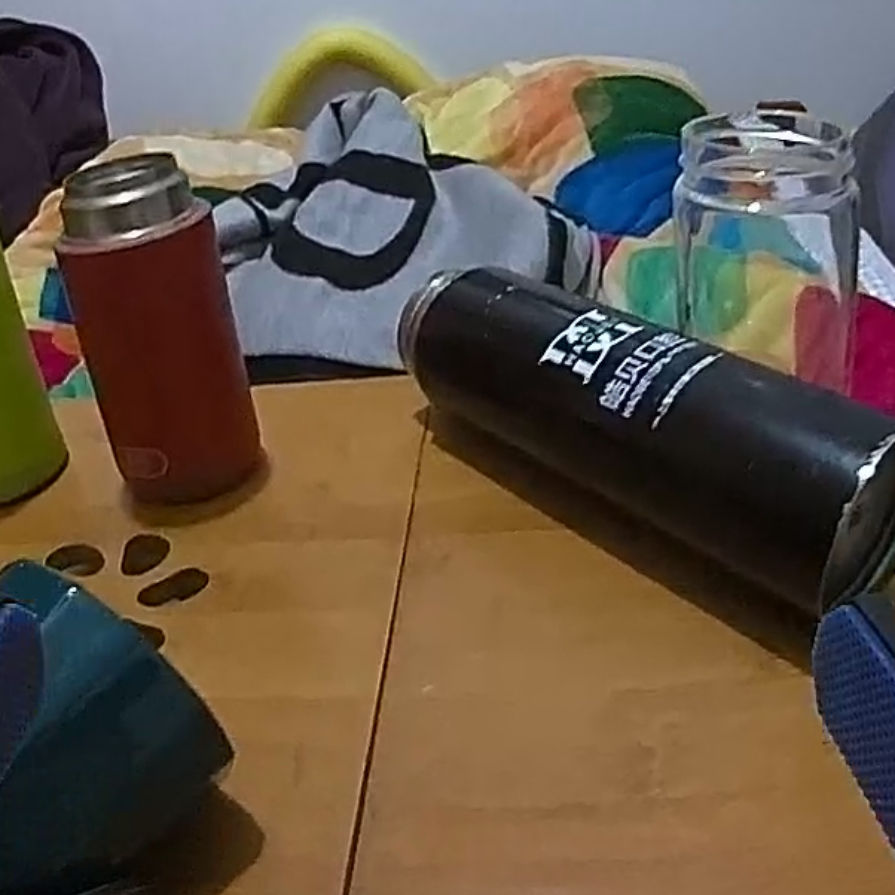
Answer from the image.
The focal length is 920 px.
- Putting the black bottle located at (x=666, y=427) into the spot the red flask currently occupies means moving it which way in the image, left or right?
- left
- If the image is turned a quarter turn clockwise, does the black bottle located at (x=666, y=427) end up lower or higher than the red flask?
- lower
